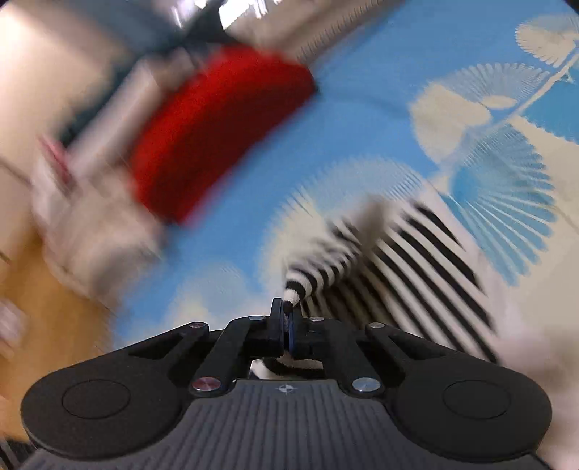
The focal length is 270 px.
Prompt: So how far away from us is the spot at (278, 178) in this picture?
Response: 55.1 cm.

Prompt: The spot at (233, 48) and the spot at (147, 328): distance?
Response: 86.3 cm.

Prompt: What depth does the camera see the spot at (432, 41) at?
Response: 40.4 cm.

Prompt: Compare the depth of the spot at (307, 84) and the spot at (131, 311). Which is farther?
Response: The spot at (131, 311).

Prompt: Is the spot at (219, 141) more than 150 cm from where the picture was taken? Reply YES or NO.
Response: NO.

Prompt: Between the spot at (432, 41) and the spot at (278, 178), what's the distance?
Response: 47.4 cm.

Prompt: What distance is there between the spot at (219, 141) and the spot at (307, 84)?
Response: 26.8 cm.

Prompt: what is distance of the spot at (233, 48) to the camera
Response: 66.0 cm.

